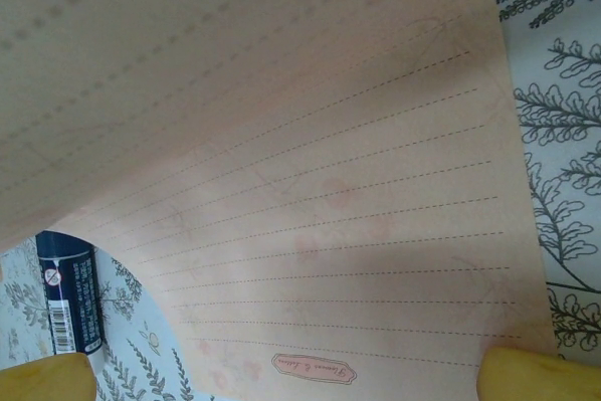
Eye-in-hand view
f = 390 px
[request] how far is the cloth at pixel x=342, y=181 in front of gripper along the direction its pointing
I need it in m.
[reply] 0.035 m
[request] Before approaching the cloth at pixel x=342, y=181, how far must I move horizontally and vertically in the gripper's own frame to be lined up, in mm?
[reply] Right 15 mm; up 35 mm
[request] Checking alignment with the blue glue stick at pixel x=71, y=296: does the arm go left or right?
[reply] Left
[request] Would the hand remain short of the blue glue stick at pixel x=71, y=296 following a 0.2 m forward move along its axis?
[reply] No
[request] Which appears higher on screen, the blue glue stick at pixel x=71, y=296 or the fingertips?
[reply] The blue glue stick at pixel x=71, y=296
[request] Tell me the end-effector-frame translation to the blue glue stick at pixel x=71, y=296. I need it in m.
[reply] Left 0.114 m; down 0.053 m; forward 0.103 m
